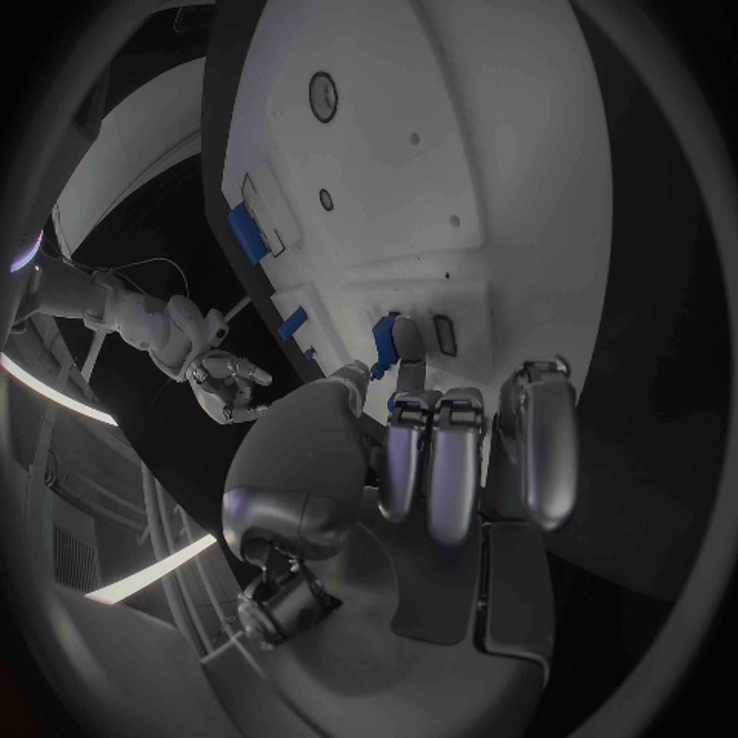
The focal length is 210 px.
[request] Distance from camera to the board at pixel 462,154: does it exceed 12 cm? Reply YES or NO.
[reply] NO
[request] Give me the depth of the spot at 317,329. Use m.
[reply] About 0.253 m.
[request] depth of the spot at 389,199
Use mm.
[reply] Around 87 mm.
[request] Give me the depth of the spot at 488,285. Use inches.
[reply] The spot at 488,285 sits about 3.4 in away.
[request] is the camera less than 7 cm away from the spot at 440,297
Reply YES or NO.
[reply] NO
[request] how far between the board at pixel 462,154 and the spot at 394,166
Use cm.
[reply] About 3.2 cm apart.
